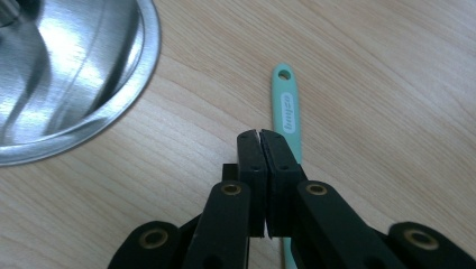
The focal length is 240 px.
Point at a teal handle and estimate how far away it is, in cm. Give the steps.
Location: (284, 96)
Opposite edges: (273, 114), (299, 112)
Span in the image = sqrt((299 - 273)^2 + (114 - 112)^2) = 26 px
Actual span: about 1.5 cm
Depth = focal length * actual span / span in the image = 240 * 1.5 / 26 = 13.8 cm
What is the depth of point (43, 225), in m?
0.111
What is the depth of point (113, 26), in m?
0.146
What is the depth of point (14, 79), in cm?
12.9
